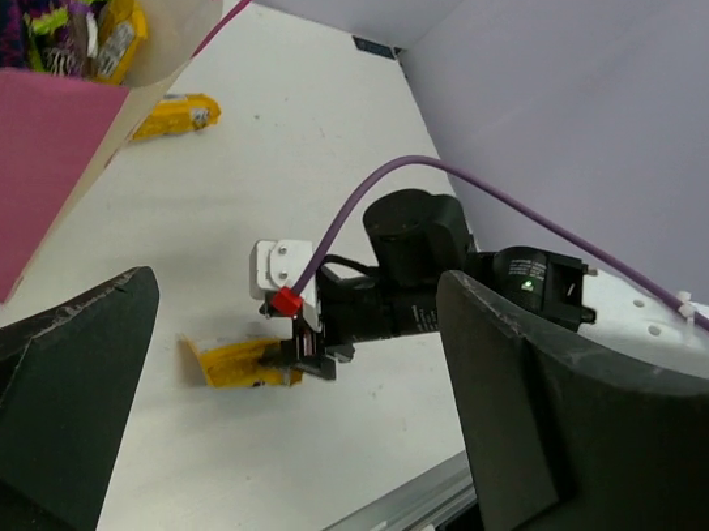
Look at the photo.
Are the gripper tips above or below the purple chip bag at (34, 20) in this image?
Below
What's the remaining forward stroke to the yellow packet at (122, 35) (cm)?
25.5 centimeters
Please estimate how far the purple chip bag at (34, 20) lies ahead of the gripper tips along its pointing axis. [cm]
24.2 centimeters
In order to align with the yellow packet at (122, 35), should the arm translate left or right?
Left
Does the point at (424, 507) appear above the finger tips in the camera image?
No
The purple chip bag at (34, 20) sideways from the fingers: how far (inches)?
Left: 7.3 inches
